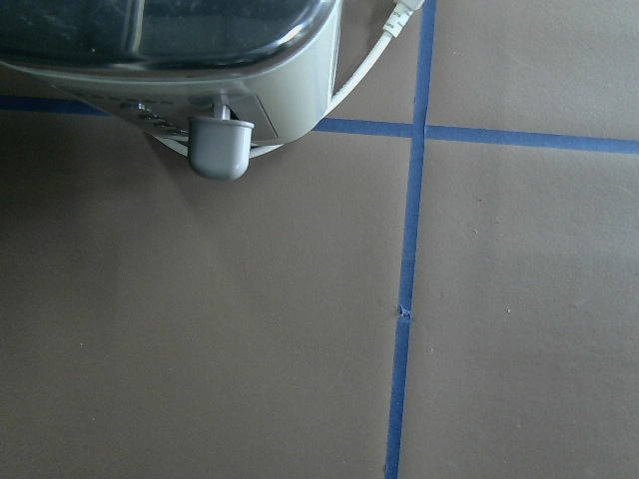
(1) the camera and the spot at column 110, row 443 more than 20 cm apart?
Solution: yes
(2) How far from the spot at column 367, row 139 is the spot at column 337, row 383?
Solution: It's about 18 cm.
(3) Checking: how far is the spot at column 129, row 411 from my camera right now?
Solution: Maybe 35 cm.
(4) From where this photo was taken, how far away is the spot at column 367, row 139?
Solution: Estimated at 34 cm.
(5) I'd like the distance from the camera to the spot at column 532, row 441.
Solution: Around 35 cm.
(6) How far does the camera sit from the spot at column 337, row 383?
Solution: About 35 cm from the camera.
